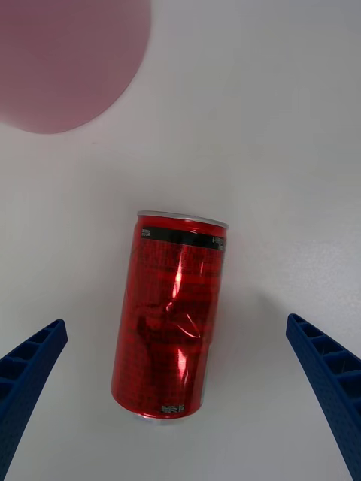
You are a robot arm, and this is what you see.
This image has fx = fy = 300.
**Question:** Determine the physical width of the small red can. Roughly is fine. Tell me briefly.
**Answer:** About 5cm across.

**Question:** What is the longest dimension of the small red can? Roughly is fine. Tell me briefly.
**Answer:** 10cm.

**Question:** How far off is the pink bin from whoever took this picture? Roughly is fine. Tell me briefly.
**Answer:** Roughly 16cm from the viewpoint.

